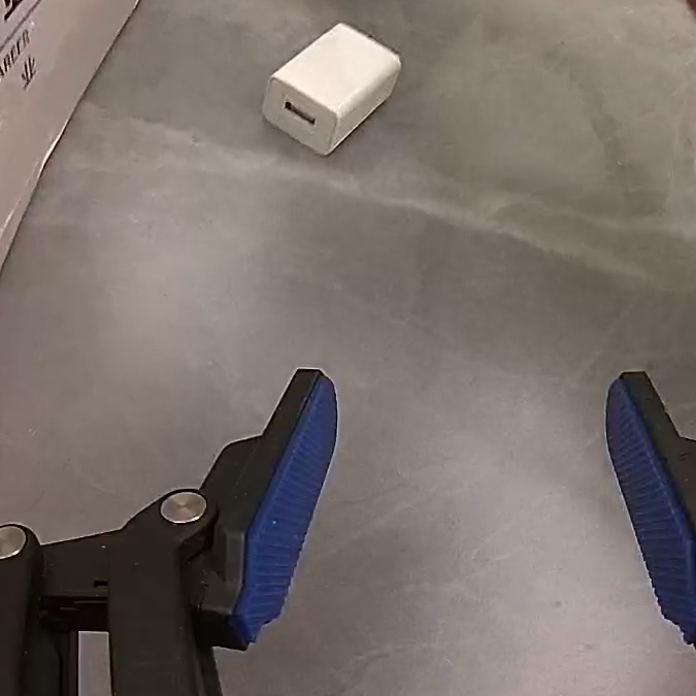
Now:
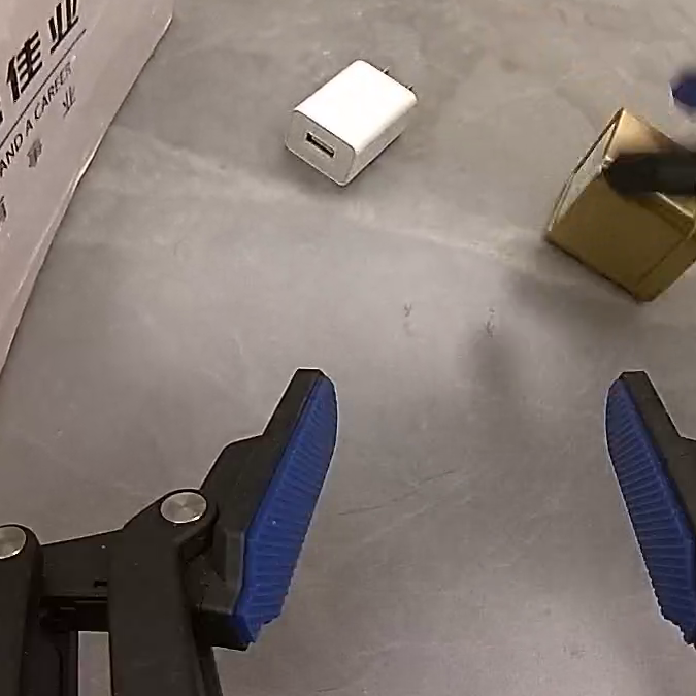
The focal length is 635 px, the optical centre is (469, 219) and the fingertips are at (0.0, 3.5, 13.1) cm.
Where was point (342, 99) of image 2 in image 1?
[323, 64]
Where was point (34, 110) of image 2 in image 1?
out of view
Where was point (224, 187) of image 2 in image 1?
[199, 160]
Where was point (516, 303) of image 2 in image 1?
[512, 275]
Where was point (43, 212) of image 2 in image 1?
[6, 194]
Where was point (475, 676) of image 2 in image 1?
[482, 676]
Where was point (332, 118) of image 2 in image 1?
[312, 83]
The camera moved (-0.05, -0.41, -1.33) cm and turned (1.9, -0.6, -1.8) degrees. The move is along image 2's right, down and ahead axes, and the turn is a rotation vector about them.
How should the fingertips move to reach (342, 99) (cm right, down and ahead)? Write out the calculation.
Same point in image 1: (323, 64)
Lens distortion: too large to triangulate
Estimated depth ≈ 22.4 cm
Right of the camera = (x − centre x) × depth / focal length = (342 − 469) × 22.4 / 635 = -4.5 cm
Down from the camera = (y − centre y) × depth / focal length = (99 − 219) × 22.4 / 635 = -4.2 cm
From the fingertips = (right, down, depth) − fingertips = (-4.5, -4.2, 22.4) − (0.0, 3.5, 13.1) = (-4.5, -7.7, 9.3) cm
Would the fingertips close on that exact spot? no
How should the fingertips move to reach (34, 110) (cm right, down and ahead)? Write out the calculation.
Same point in image 1: out of view, so can't triangulate
Estimated depth ≈ 12.4 cm
Right of the camera ≈ -10.4 cm
Down from the camera ≈ -2.6 cm
From the fingertips = (right, down, depth) − fingertips = (-10.4, -2.6, 12.4) − (0.0, 3.5, 13.1) = (-10.4, -6.1, -0.7) cm
Would the fingertips close on that exact spot? no
